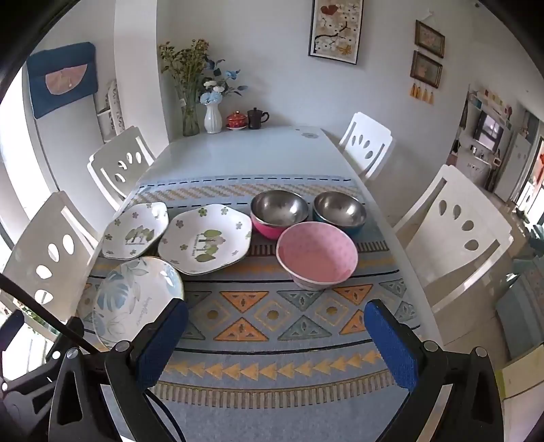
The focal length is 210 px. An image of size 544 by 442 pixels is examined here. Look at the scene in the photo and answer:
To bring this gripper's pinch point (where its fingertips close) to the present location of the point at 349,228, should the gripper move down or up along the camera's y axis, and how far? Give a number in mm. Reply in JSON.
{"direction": "up", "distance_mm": 62}

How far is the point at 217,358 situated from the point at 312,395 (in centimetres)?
15.0

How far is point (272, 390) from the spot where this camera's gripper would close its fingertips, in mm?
207

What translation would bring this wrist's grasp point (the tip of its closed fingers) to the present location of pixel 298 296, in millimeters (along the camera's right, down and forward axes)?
(39, 59, 221)

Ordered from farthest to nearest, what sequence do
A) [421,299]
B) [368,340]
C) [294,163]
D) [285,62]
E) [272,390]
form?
[285,62], [294,163], [421,299], [368,340], [272,390]

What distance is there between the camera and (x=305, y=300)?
345 millimetres

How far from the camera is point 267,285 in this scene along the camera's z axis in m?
0.364

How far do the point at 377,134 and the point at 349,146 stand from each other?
0.221 m

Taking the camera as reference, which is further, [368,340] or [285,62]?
[285,62]

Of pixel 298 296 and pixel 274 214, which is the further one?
pixel 274 214

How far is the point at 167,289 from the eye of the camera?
335mm

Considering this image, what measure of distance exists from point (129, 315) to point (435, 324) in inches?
22.72

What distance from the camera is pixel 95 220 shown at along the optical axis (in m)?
0.961

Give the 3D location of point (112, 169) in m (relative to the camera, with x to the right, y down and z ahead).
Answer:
(-0.585, -0.261, 0.557)

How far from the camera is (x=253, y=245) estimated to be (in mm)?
426

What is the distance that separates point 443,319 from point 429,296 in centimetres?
10.1

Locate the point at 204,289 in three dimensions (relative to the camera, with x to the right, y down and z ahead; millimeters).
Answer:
(-125, 85, 352)

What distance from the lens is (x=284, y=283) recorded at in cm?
36.8

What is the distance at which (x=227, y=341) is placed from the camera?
0.955 ft

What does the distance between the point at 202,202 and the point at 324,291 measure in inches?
14.61

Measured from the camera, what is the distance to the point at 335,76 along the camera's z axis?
31.78 inches

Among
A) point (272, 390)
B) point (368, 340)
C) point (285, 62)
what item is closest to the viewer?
point (272, 390)

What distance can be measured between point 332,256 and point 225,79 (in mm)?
988

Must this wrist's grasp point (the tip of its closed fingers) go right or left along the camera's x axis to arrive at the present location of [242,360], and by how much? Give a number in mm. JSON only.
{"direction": "left", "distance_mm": 48}

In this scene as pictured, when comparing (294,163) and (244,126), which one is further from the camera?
(244,126)

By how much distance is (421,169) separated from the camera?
122.3 cm

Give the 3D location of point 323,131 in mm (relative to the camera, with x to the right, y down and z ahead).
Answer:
(279, -628, 1054)
